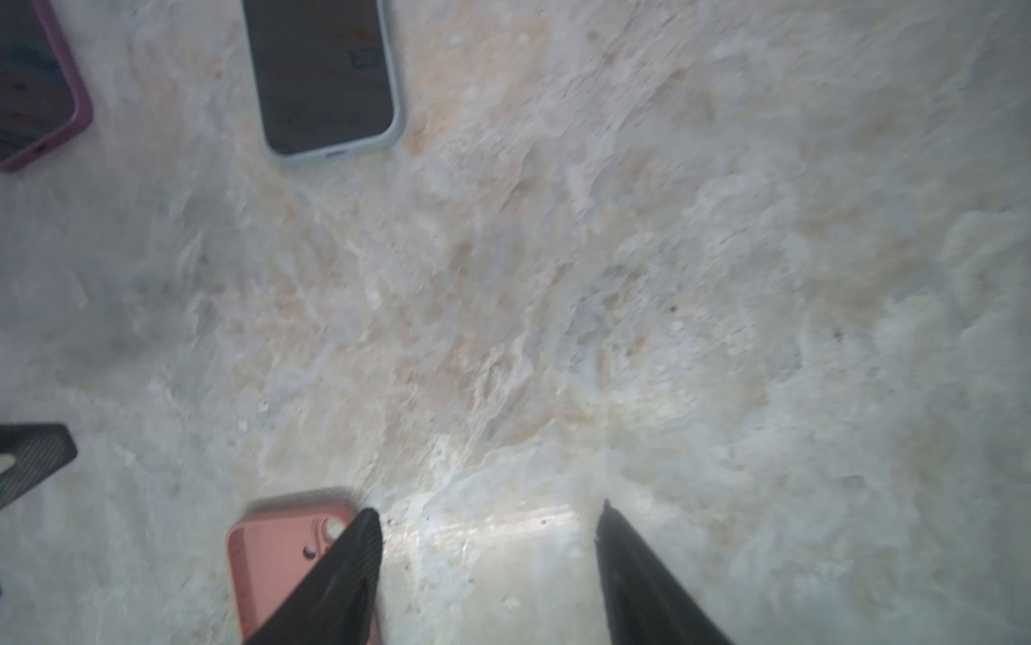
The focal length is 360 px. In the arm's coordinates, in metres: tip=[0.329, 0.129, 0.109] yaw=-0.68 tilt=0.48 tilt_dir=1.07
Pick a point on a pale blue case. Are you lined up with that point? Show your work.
Pale blue case: pixel (324, 73)
Where the gripper would land: (501, 426)
Error right in the image ≈ -0.089 m
Error up in the image ≈ 0.171 m
Image right, in the arm's axes = (cos(yaw), sin(yaw)) = (cos(-0.68), sin(-0.68)) = (0.778, -0.629)
Image up, in the arm's axes = (-sin(yaw), cos(yaw)) = (0.629, 0.778)
Move = error right × image right + error up × image up = -0.089 × (0.778, -0.629) + 0.171 × (0.629, 0.778) = (0.038, 0.189) m
New position = tip + move = (0.329, 0.129) + (0.038, 0.189) = (0.367, 0.318) m
Distance to move = √(0.038² + 0.189²) = 0.193 m
Lined up (within 0.02 m)? 0.193 ≥ 0.02, so no
